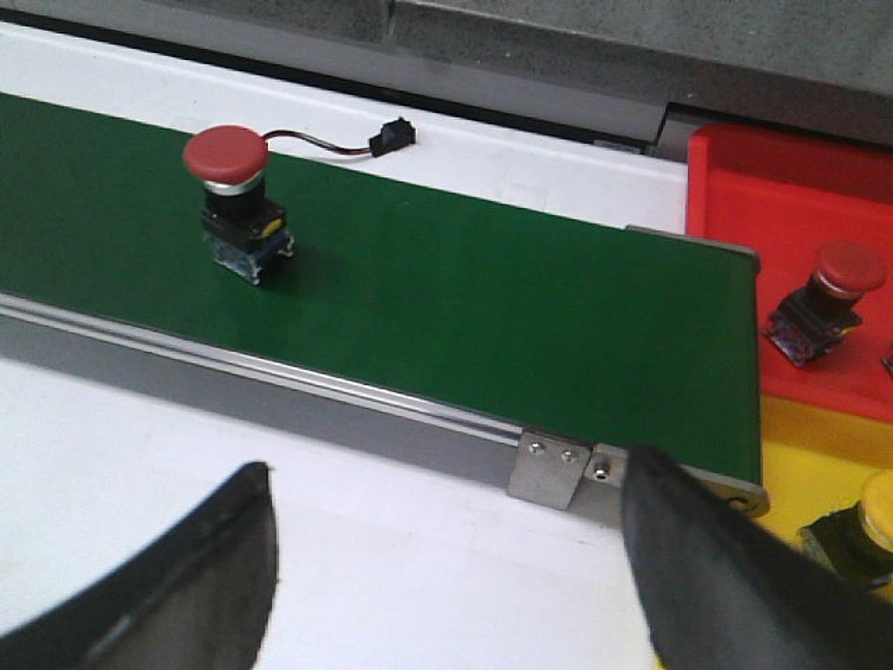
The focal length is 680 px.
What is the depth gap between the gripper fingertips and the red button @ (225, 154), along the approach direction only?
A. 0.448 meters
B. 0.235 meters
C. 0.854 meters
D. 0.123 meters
B
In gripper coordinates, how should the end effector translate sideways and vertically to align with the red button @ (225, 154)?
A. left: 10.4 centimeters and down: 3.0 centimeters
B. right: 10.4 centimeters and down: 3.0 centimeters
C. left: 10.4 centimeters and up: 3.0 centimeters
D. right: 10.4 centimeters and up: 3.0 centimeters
C
